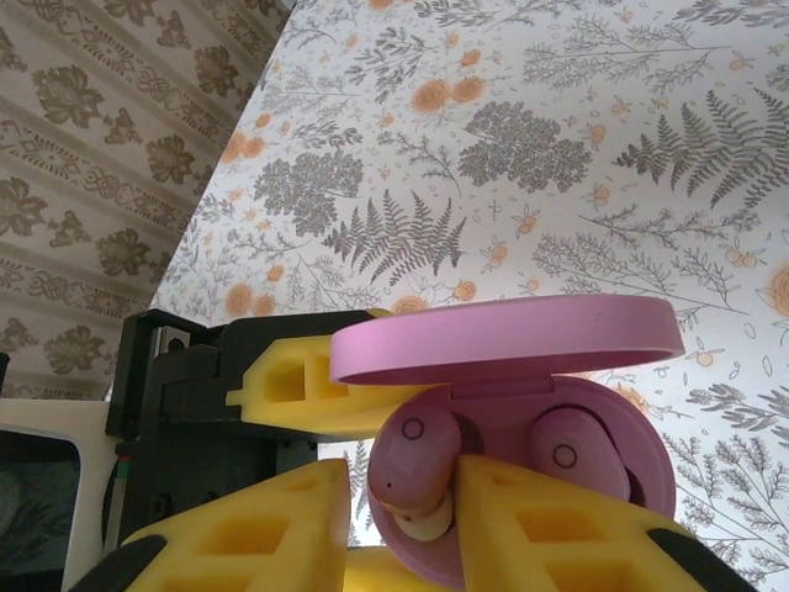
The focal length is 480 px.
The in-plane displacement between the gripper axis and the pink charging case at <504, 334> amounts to 1 cm to the right and 4 cm up.
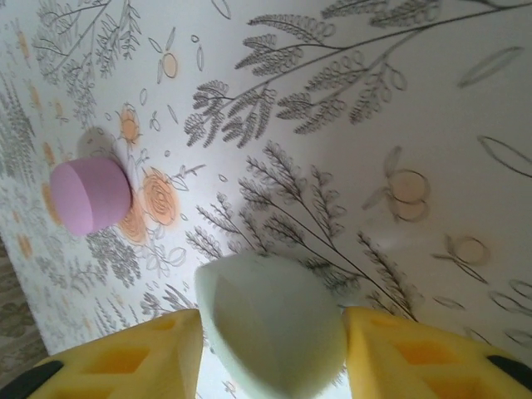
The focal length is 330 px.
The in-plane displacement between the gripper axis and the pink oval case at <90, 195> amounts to 9 cm to the left and 1 cm up.
